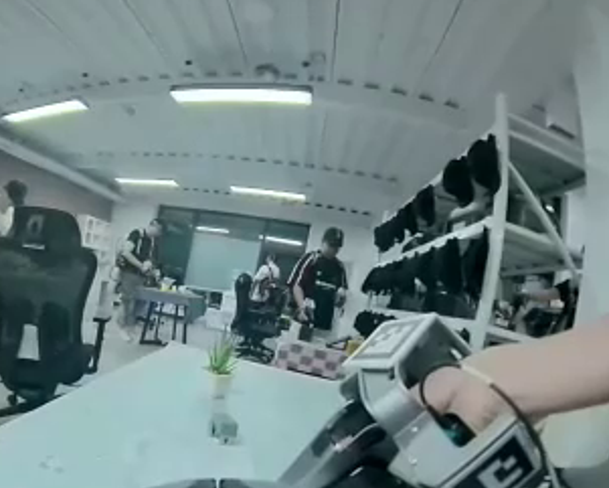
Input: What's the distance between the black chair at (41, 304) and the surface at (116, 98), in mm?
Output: 2818
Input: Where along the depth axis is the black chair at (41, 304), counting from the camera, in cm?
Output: 98.9
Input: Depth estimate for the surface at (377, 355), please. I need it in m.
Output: 0.241
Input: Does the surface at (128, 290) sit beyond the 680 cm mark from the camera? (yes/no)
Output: No
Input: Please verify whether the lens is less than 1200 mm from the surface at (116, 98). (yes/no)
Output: No
